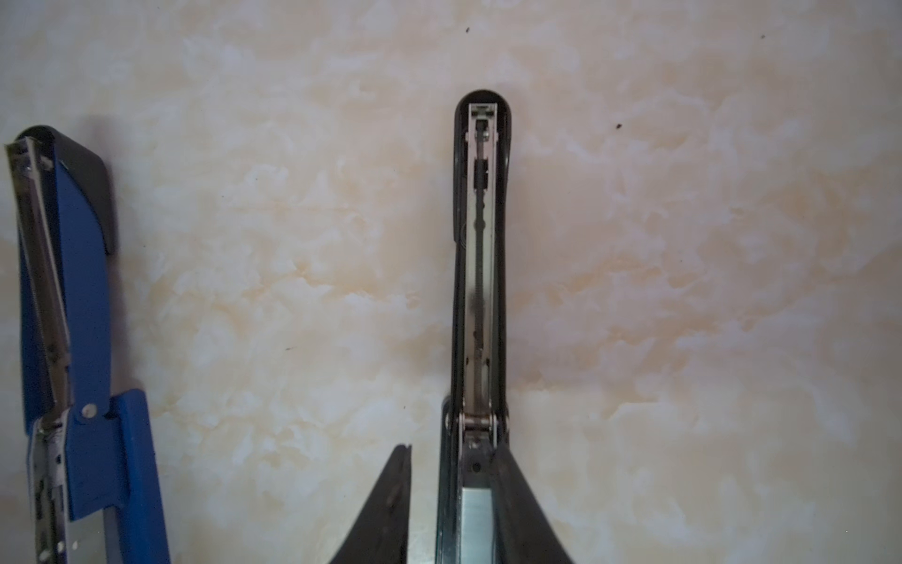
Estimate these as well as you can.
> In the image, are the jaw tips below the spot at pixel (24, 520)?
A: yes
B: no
B
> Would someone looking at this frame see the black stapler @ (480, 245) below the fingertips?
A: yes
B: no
B
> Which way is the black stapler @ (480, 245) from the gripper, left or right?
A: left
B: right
B
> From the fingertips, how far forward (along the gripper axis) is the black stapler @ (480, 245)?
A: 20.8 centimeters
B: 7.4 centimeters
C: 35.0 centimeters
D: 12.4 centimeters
B
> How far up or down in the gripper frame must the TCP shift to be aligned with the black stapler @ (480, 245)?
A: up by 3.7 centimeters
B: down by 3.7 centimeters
A
